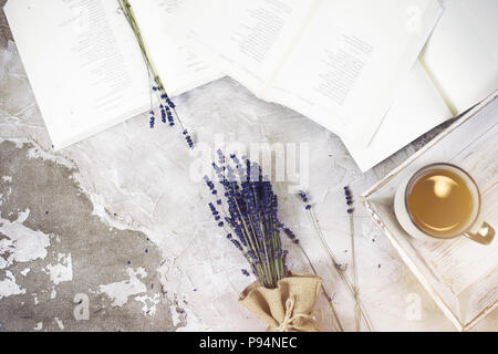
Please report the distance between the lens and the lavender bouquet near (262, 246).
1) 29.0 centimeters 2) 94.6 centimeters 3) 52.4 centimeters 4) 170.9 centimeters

3

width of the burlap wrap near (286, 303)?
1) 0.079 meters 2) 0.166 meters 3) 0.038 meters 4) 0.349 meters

1

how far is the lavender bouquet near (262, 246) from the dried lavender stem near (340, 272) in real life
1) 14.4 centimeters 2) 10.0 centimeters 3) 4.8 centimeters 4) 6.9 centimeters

2

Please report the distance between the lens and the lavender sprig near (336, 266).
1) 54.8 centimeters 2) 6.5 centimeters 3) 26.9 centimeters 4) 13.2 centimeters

1

